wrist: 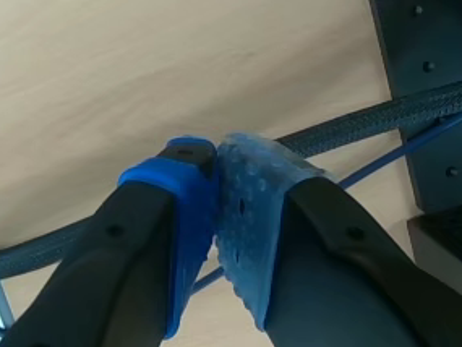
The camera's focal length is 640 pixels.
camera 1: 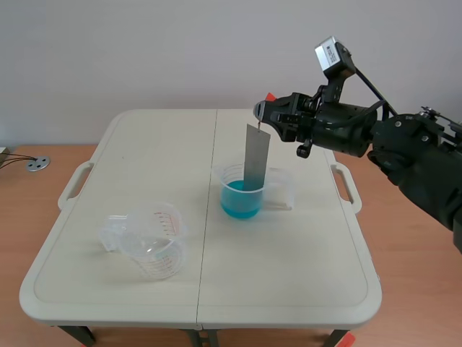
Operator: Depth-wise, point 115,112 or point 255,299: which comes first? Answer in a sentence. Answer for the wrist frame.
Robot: Looking at point 115,112 and point 255,299, the camera sits closer to point 255,299.
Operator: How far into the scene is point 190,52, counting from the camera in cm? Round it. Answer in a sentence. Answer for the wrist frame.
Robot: Relative to the camera, point 190,52 sits at a depth of 33 cm.
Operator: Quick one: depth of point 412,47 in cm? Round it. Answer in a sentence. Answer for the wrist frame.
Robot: The distance between the lens and point 412,47 is 34 cm.
